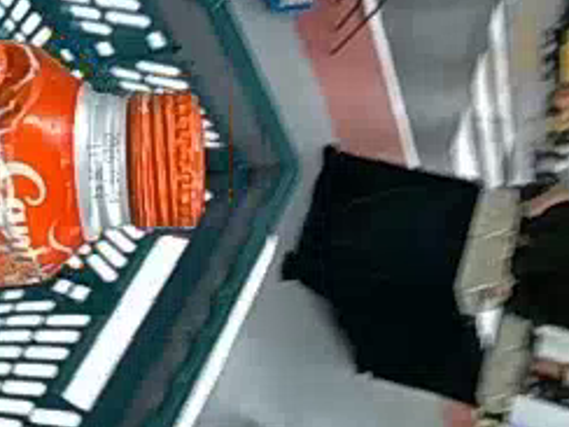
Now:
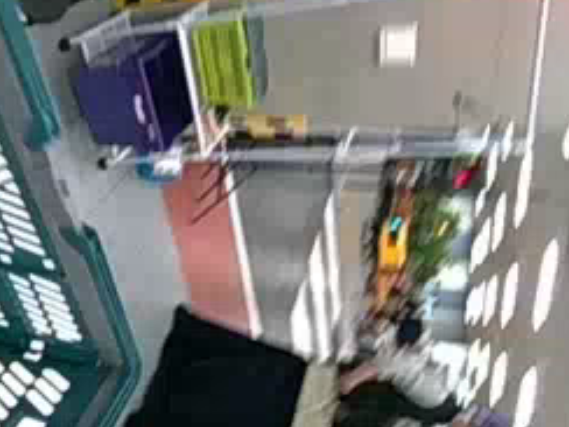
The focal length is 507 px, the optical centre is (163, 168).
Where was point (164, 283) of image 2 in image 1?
[308, 119]
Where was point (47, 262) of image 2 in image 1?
[154, 36]
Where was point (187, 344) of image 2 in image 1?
[340, 182]
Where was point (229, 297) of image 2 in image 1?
[380, 133]
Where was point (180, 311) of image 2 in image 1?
[329, 150]
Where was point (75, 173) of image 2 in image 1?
hidden
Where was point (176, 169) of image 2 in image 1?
out of view
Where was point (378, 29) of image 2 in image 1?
out of view
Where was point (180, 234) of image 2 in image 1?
[320, 68]
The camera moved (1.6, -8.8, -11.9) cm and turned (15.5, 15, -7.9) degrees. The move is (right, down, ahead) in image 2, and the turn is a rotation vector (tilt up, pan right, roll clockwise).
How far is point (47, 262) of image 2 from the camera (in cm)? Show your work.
Same point in image 1: (154, 36)
Lens distortion: small
With the camera's turn undone = (154, 36) rotated by (-15.5, -15, 7.9) degrees = (29, 165)
Shift in y = 165 - 262 = -97 px
Pixels from centre = 165 - 168 = -3 px
Depth = (focal length * move down - pixels from centre * move ahead) / shift = (507 * (-8.8) - (-3) * (-11.9)) / (-97) = (-4461.6 - 35.7) / (-97) = -4497.3 / (-97) = 46.4 cm
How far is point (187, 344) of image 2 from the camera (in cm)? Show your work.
Same point in image 1: (340, 182)
Lens distortion: small
With the camera's turn undone = (340, 182) rotated by (-15.5, -15, 7.9) degrees = (192, 335)
Shift in y = 335 - 344 = -9 px, too small to triangulate
Estimated depth ~ 272.6 cm
